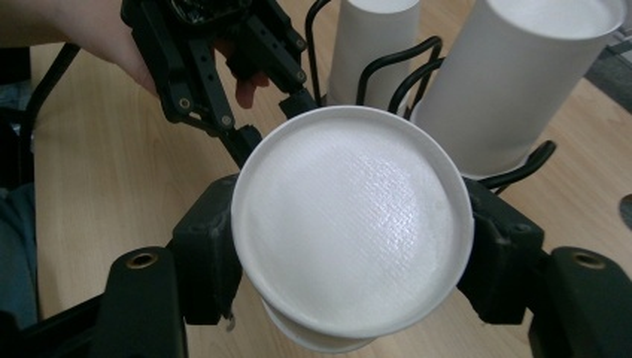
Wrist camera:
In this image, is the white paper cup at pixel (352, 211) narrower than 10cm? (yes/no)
Yes
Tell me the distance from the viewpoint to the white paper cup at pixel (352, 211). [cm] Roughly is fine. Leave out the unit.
8
